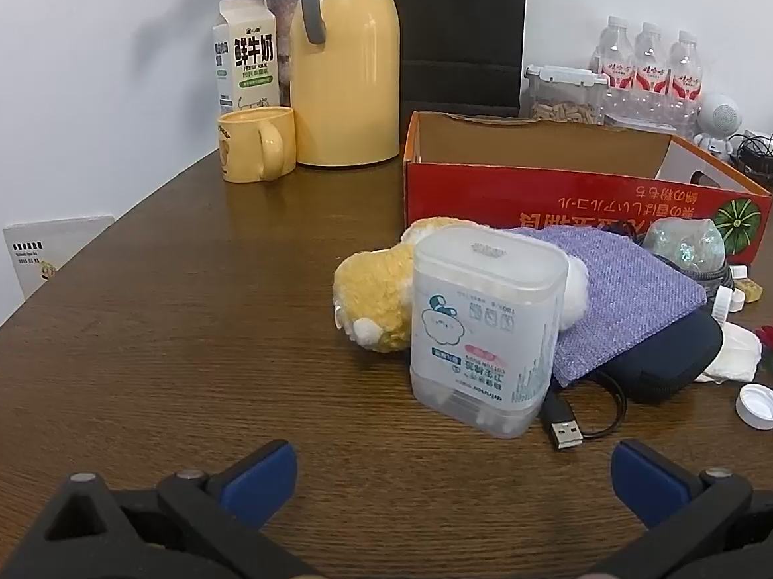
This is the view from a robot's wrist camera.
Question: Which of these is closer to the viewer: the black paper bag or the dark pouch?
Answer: dark pouch

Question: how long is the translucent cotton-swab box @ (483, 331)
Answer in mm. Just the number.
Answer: 93

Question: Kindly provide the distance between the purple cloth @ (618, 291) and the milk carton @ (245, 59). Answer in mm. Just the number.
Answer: 587

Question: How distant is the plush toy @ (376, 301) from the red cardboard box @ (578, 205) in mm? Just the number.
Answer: 204

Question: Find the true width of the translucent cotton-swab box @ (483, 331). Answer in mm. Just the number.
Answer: 65

